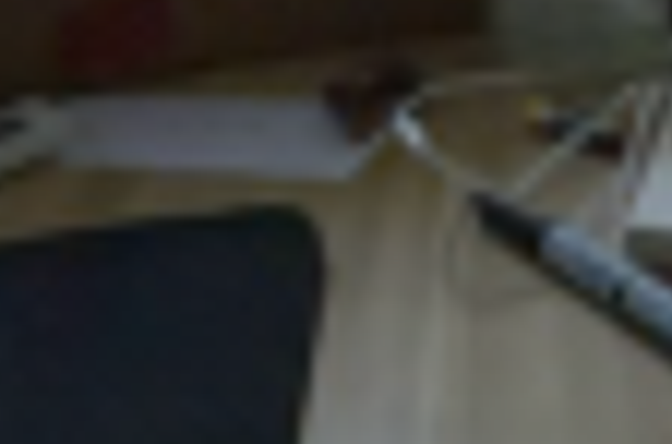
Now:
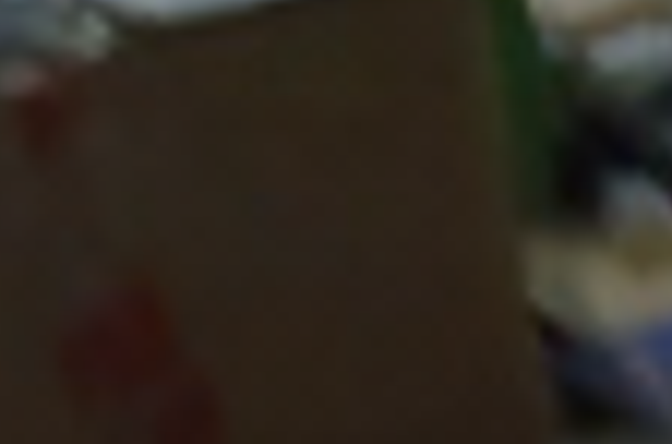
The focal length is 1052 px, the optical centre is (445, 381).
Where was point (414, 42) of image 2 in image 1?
out of view
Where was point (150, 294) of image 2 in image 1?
out of view
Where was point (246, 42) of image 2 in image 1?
out of view
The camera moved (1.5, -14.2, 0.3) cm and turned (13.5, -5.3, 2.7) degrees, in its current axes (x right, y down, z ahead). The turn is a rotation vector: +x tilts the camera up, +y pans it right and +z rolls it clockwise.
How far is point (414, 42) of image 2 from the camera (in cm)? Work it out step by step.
Same point in image 1: out of view, so can't triangulate
Estimated depth ≈ 47.3 cm
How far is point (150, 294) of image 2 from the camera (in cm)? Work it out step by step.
Same point in image 1: out of view, so can't triangulate
Estimated depth ≈ 51.4 cm
